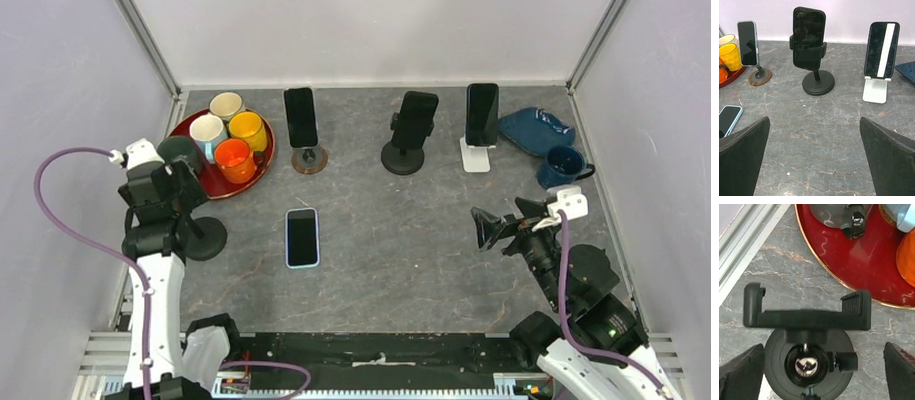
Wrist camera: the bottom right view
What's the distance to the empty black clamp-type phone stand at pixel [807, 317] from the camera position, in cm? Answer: 14.1 cm
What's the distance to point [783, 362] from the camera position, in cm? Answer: 31.1 cm
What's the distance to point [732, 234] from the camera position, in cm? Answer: 36.2 cm
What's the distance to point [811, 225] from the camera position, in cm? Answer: 35.1 cm
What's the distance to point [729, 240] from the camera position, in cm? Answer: 36.0 cm
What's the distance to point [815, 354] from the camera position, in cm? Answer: 15.5 cm
